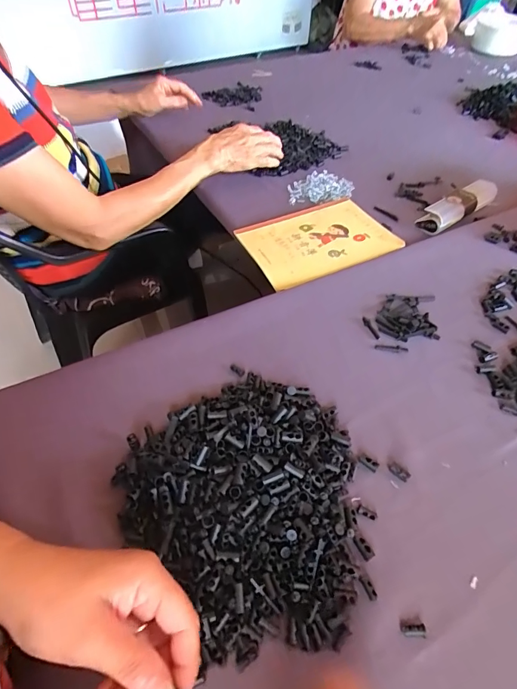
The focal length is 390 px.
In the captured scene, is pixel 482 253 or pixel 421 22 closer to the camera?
pixel 482 253

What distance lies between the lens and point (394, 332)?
463 millimetres

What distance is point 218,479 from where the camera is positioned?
329 mm

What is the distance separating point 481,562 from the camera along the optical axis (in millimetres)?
313

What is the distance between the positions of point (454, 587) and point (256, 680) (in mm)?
160

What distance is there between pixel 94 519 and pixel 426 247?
54.2 cm

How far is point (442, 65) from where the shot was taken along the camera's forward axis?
1.22 m

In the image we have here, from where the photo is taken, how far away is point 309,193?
0.69 meters

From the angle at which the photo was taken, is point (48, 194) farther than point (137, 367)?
Yes

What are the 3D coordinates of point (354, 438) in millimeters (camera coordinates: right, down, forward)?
(91, 89, 377)

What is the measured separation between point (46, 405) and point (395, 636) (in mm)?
360

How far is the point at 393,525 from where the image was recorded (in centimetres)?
33.0

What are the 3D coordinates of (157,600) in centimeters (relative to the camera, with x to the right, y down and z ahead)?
(-6.2, 15.6, 24.2)

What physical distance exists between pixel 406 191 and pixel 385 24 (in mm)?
955

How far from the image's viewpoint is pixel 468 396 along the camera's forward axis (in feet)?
1.36

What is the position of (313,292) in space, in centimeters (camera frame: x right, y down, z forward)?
(7.0, -6.6, 49.8)

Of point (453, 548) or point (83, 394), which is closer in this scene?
point (453, 548)

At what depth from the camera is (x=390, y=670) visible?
0.889 ft

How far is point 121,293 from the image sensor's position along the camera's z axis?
0.77 m

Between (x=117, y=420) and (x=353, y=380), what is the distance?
0.800ft

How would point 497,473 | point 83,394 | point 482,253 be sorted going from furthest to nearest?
point 482,253 → point 83,394 → point 497,473

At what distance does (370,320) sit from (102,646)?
1.285ft

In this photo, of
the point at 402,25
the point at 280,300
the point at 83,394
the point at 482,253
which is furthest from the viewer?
the point at 402,25
